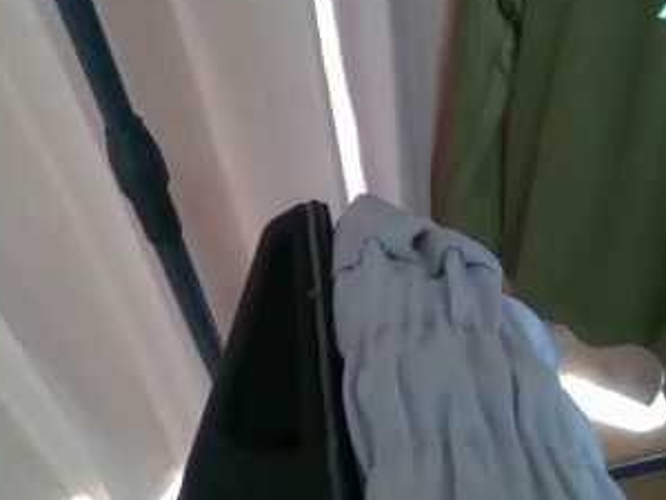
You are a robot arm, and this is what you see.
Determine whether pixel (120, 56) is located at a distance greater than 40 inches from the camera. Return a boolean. false
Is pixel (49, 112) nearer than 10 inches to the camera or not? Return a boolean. false
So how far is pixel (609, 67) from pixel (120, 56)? 15.5 inches
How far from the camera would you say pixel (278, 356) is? 2.9 inches
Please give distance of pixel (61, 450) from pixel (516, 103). 31.4 inches
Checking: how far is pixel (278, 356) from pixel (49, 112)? 24.4 inches
